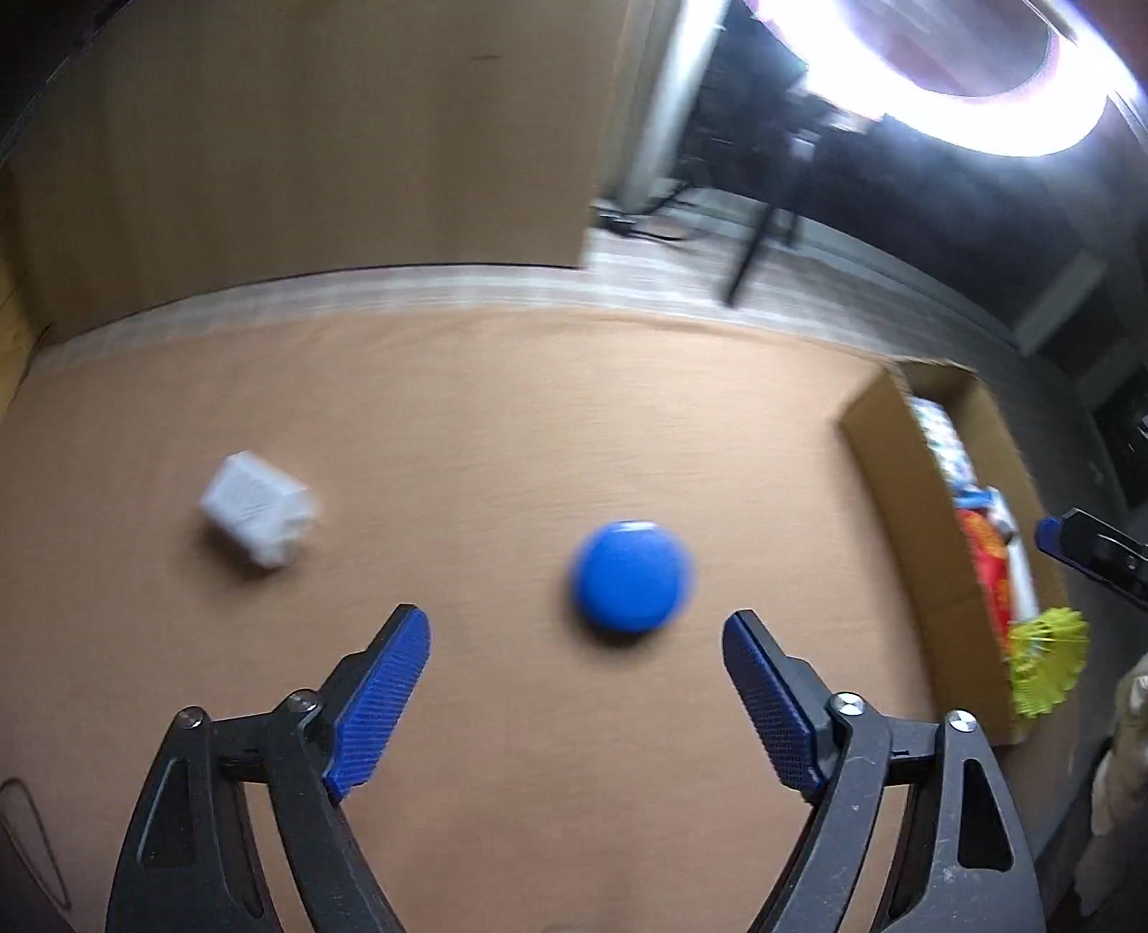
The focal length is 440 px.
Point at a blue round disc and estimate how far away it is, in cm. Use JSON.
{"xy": [631, 575], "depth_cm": 17.3}
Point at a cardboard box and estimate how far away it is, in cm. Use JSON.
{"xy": [905, 494], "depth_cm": 21.1}
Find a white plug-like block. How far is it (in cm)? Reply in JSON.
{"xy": [257, 509], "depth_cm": 14.5}
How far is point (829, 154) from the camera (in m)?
0.323
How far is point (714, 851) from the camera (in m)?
0.134
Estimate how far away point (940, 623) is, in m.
0.187
